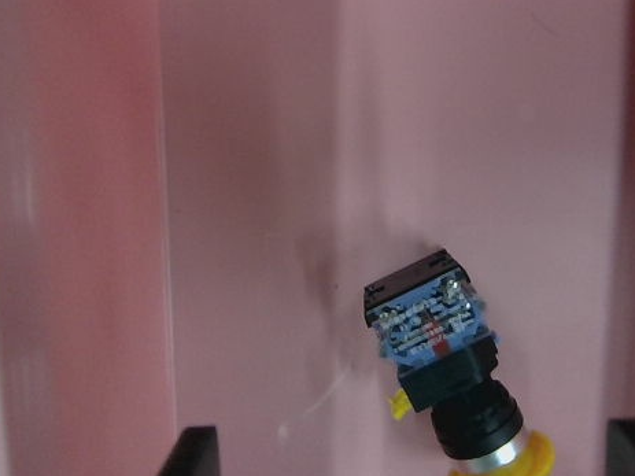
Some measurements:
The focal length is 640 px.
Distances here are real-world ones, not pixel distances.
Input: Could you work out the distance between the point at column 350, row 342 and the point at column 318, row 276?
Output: 27 mm
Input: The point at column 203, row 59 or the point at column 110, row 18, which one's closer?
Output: the point at column 110, row 18
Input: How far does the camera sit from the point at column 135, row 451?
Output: 205 mm
